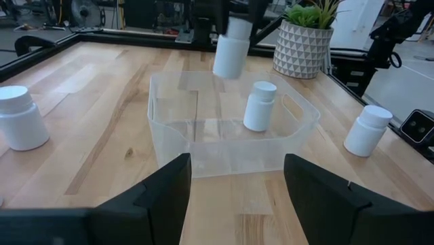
Robot, is the white pill bottle at (230, 53) under 80 millimeters from your finger tips? (yes/no)
No
